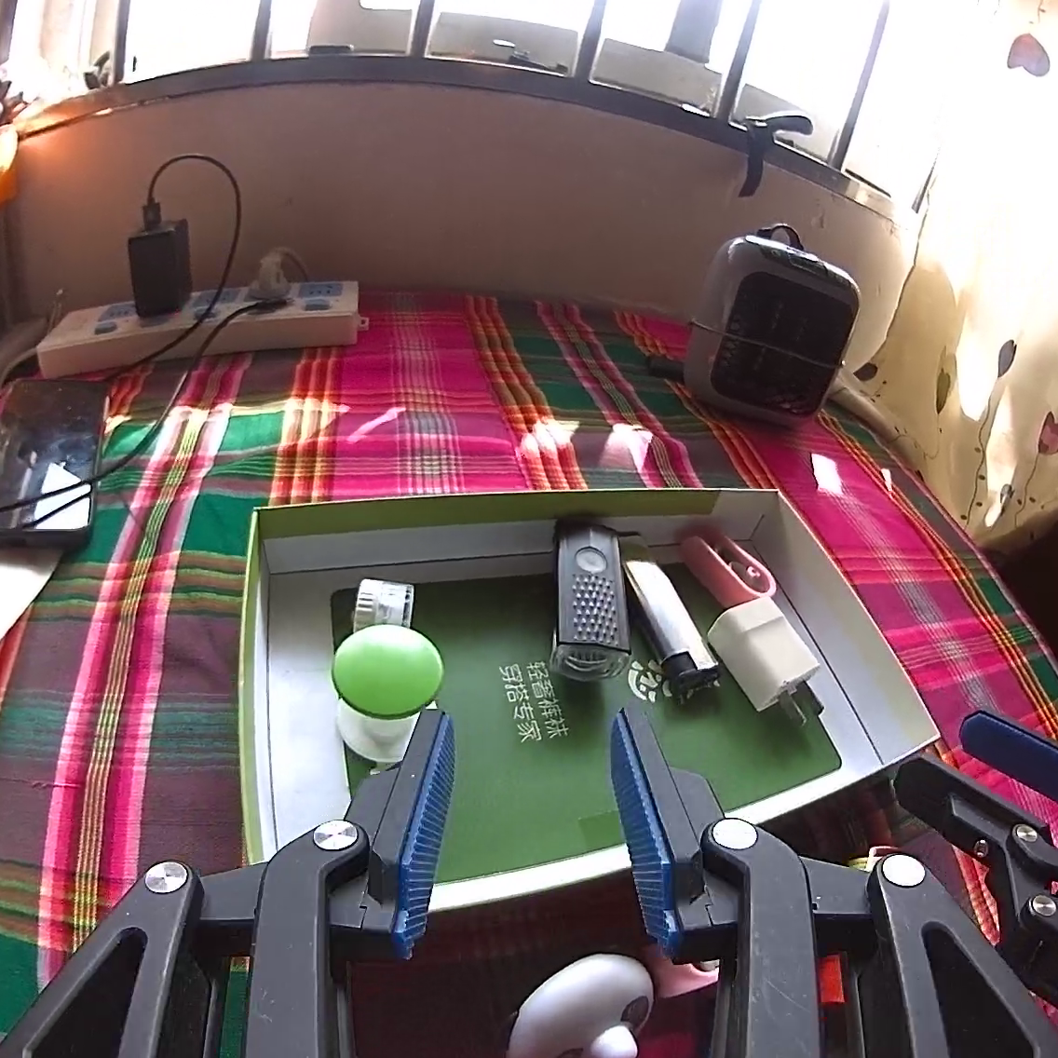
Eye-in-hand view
Q1. In the actual world, the power strip at (101, 337) is how far from the phone at (45, 441) in millimetres?
A1. Approximately 129 mm

Q2. Estimate the green-topped knob at (386, 669)'s real width, not how big it looks in the image. Report lengths in millimetres.
A2. Approximately 33 mm

Q3. In this picture, how far from the camera is the power strip at (101, 337) in millimetres?
A3. Approximately 299 mm

Q4. Which one is more in the foreground, the phone at (45, 441) or the green-topped knob at (386, 669)?
A4. The green-topped knob

